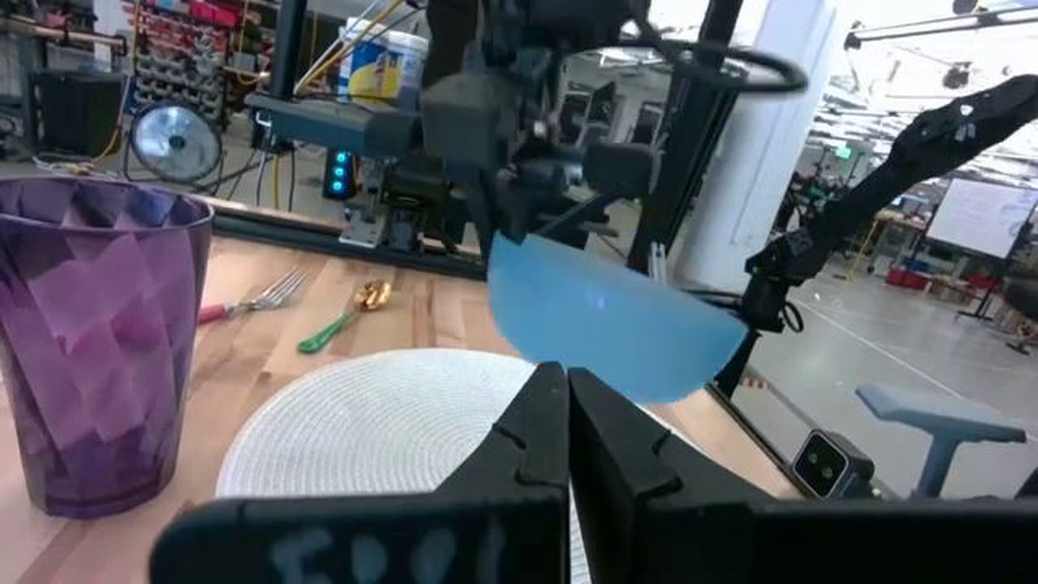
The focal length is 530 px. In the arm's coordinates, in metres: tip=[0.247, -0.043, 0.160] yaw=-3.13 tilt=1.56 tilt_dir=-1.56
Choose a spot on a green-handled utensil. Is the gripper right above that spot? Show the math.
Green-handled utensil: at (333, 330)
Spot straight below the gripper: below the picture
Offset right in the picture ~ -0.126 m
Offset up in the picture ~ 0.268 m
Picture right, in the arm's axes = (cos(yaw), sin(yaw)) = (cos(-3.13), sin(-3.13)) = (-1.000, -0.012)
Picture up, in the arm's axes = (-sin(yaw), cos(yaw)) = (0.012, -1.000)
Move = offset right * picture right + offset up * picture up = -0.126 * (-1.000, -0.012) + 0.268 * (0.012, -1.000) = (0.129, -0.266) m
Target = tip + move = (0.247, -0.043) + (0.129, -0.266) = (0.376, -0.309) m
Length of the move = sqrt(0.129**2 + (-0.266)**2) = 0.296 m
Lined up (within 0.02 m)? 0.296 >= 0.02, so no
